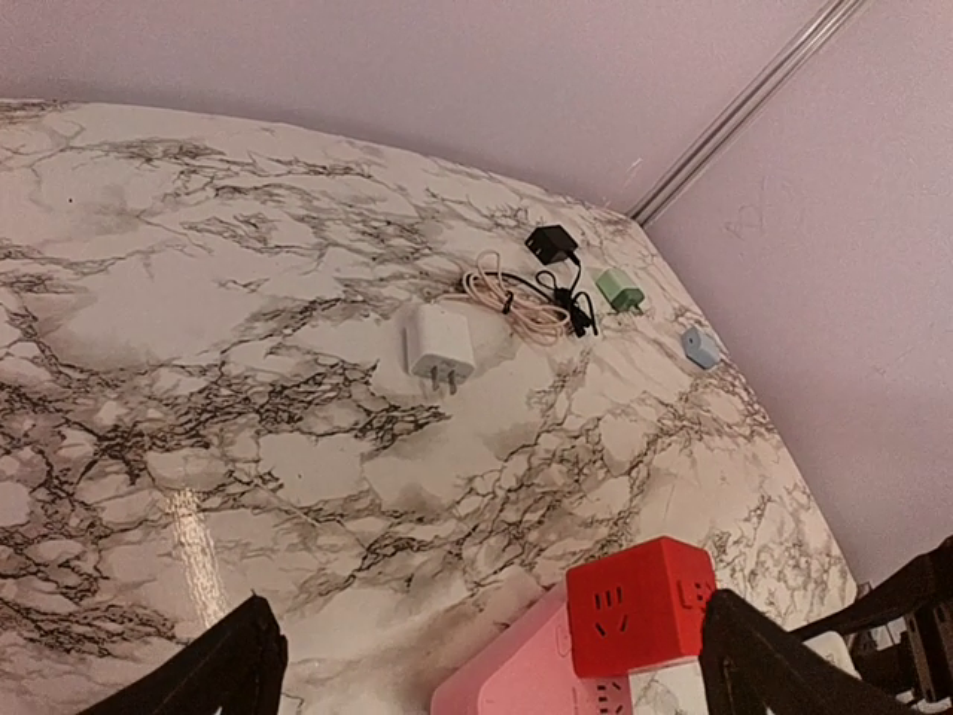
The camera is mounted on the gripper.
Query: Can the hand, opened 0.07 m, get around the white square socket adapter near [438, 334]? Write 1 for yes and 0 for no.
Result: 1
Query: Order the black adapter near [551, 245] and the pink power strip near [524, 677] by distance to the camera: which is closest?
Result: Closer: the pink power strip
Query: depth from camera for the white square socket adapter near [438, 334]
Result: 0.321 m.
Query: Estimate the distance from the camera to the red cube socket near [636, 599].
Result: 0.207 m.
